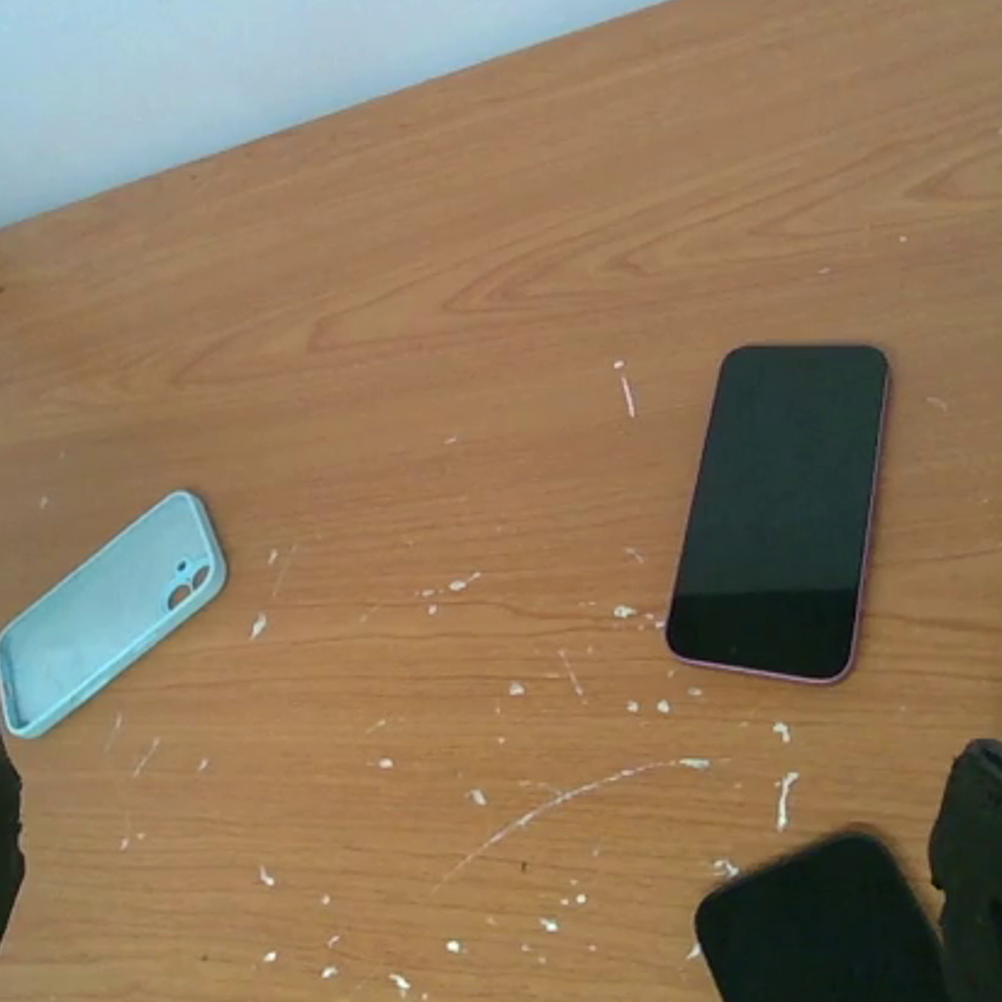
| the light blue case @ (x=157, y=574) camera depth | 532 millimetres |
| width of the black phone @ (x=769, y=586) in scene | 69 millimetres |
| the light blue case @ (x=157, y=574) ↔ the black phone @ (x=769, y=586) distance | 333 millimetres |
| the black phone @ (x=769, y=586) depth from viewpoint | 368 millimetres |
